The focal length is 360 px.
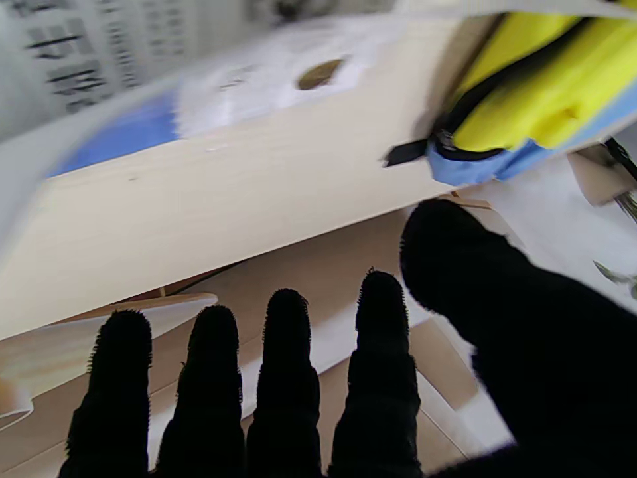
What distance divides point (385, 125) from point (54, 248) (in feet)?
0.85

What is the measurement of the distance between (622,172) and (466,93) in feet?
3.01

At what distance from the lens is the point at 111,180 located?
0.20m

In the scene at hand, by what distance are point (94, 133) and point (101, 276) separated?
17.9 cm

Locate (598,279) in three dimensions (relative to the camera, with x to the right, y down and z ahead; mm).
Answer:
(570, 83, 772)

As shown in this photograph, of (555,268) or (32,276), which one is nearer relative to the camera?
(32,276)

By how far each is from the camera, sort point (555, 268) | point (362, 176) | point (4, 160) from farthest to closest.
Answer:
point (555, 268) → point (362, 176) → point (4, 160)

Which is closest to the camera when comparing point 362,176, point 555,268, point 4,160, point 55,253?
point 4,160

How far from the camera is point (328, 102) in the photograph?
0.748 feet

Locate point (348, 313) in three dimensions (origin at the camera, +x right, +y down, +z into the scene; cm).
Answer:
(4.2, 10.7, 52.2)

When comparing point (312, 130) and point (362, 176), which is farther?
point (362, 176)

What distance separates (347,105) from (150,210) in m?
0.15

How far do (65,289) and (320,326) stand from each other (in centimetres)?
31.2

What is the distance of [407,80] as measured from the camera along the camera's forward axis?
0.815 feet

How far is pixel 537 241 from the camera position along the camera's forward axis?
31.05 inches

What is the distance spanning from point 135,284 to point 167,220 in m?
0.12

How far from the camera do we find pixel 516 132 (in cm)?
25.6

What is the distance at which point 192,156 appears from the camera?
213 mm

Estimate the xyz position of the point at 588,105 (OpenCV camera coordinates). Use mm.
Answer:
(174, -87, 244)

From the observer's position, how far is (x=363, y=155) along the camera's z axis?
32.2 centimetres

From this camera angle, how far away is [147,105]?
165 mm

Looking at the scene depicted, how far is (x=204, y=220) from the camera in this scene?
0.30 meters

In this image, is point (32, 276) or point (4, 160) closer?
point (4, 160)
